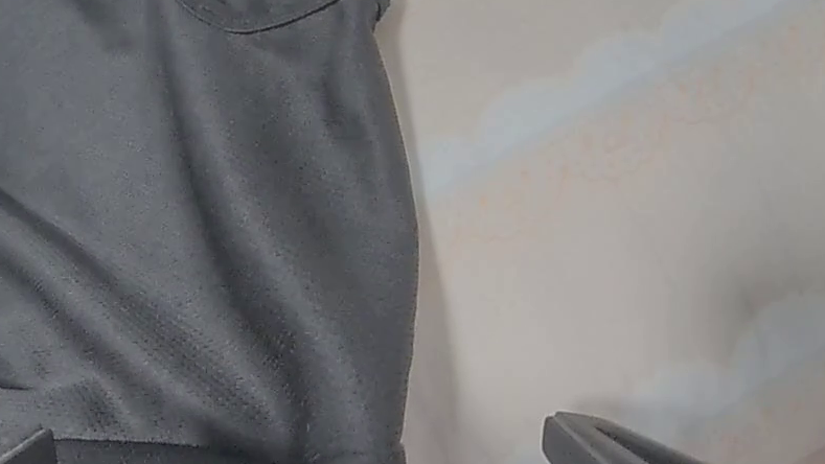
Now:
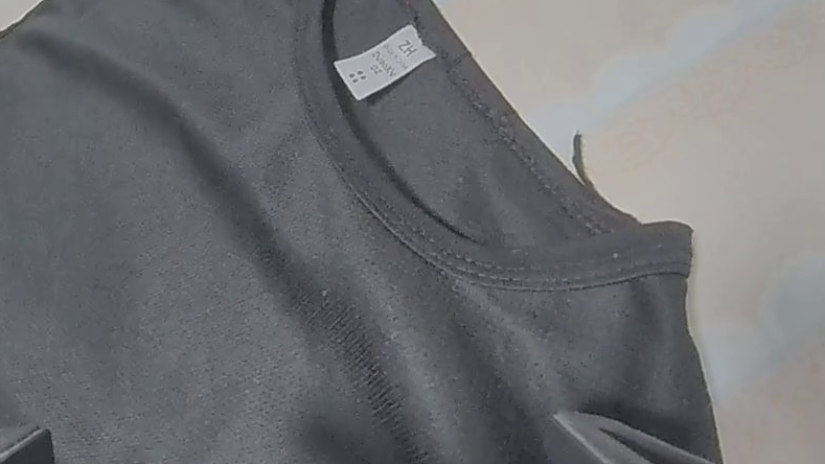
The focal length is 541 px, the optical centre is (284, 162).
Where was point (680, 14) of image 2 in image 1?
out of view
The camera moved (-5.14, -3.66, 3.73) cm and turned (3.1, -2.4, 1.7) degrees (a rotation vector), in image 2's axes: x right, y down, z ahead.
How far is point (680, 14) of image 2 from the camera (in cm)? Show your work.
In image 1: out of view, so can't triangulate
Estimated depth ≈ 14.2 cm
